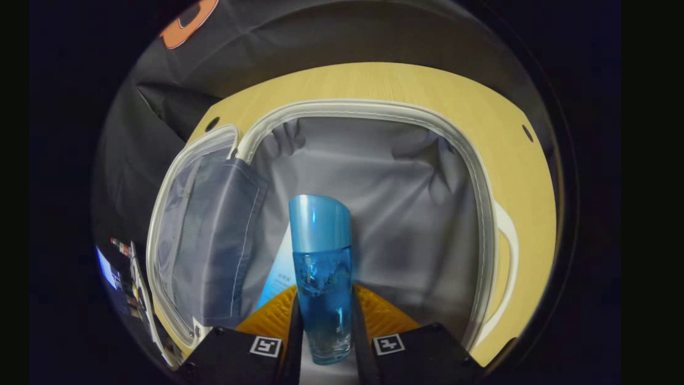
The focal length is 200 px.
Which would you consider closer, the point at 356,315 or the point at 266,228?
the point at 356,315

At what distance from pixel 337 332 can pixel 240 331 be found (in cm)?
6.4

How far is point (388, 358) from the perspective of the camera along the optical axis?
0.163 ft

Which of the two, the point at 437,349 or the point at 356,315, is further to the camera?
the point at 356,315

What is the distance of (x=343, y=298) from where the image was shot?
107 millimetres

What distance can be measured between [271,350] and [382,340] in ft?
0.157

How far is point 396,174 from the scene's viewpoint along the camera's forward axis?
20.2 cm

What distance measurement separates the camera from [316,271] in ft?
0.349

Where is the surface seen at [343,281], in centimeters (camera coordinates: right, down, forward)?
(0.2, 6.0, 11.1)

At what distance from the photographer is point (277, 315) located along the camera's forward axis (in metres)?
0.089

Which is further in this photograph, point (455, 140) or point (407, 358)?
point (455, 140)

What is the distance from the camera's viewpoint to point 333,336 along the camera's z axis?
0.101 meters

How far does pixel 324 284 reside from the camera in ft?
0.344

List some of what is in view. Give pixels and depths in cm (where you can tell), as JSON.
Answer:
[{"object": "suitcase", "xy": [362, 111]}, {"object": "pale blue tube", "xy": [279, 281]}, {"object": "blue bottle", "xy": [322, 268], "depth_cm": 10.8}]

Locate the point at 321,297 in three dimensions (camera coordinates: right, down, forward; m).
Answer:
(-0.011, 0.069, 0.103)

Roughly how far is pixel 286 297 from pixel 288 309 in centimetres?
1.7

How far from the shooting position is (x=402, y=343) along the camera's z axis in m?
0.059
